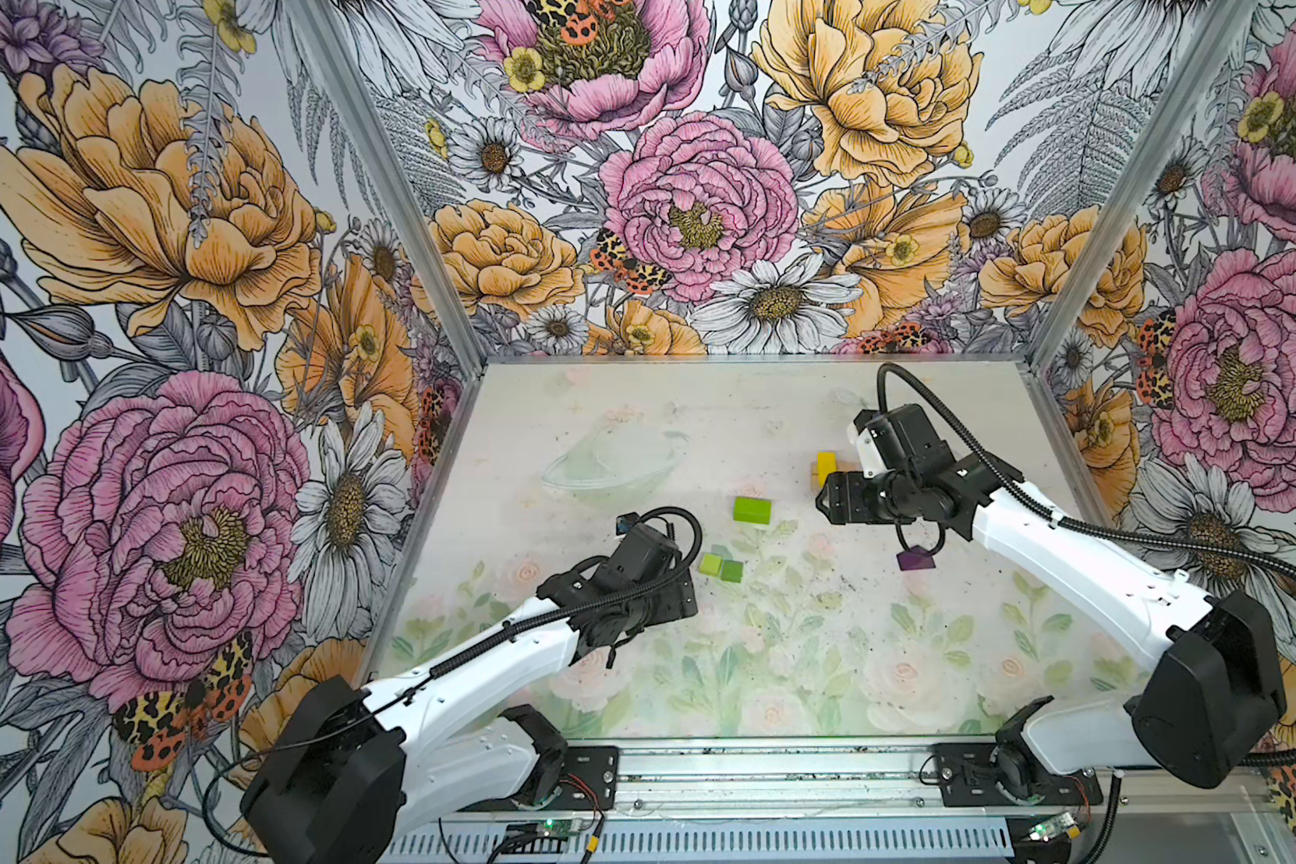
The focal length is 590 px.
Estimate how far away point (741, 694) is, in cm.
82.5
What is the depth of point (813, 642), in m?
0.872
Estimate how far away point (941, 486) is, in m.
0.591
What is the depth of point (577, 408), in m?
1.160
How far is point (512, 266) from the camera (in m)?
1.105
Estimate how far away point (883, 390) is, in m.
0.726
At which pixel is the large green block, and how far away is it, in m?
(749, 510), 1.017 m
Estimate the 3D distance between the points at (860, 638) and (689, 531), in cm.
31.5
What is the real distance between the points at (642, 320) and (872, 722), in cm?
81.7
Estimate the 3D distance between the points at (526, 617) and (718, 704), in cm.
37.3
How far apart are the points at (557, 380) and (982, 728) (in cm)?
95.2
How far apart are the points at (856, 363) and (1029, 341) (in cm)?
37.0
